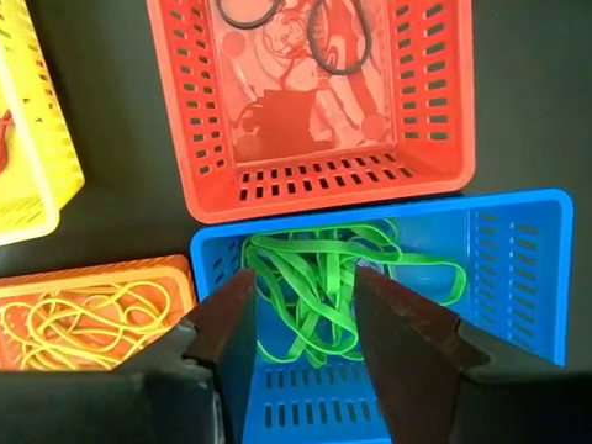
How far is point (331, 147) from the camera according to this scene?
0.209m

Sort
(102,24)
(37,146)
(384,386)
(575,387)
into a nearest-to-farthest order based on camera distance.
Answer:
1. (575,387)
2. (384,386)
3. (37,146)
4. (102,24)

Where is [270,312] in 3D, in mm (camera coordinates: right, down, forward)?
(-15, 52, 229)

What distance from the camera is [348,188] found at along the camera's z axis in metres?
0.167

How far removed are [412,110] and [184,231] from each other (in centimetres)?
13.3

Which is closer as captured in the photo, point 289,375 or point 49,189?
point 49,189

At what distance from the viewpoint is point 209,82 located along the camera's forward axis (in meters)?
0.186

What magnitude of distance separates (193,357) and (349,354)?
187 mm

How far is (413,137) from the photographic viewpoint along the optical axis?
0.195 m

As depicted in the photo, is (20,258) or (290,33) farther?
(20,258)

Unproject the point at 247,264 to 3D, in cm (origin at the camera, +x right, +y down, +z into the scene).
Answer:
(-2.7, 2.3, 21.8)

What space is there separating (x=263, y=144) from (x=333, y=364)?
13.0 cm

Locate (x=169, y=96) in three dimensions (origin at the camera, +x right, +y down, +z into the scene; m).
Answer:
(-0.048, -0.048, 0.148)

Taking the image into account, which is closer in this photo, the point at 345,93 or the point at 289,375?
the point at 345,93

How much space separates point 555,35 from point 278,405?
233 millimetres

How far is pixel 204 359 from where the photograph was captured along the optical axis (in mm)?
60

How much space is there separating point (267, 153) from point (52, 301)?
5.65 inches

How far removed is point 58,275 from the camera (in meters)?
0.185

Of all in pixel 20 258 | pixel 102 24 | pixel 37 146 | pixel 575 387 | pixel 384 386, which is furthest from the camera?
pixel 20 258

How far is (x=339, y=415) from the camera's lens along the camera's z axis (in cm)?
20.4

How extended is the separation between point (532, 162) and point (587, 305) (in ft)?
0.299

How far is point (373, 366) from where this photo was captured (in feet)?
0.303

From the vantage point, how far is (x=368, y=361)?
0.095 m
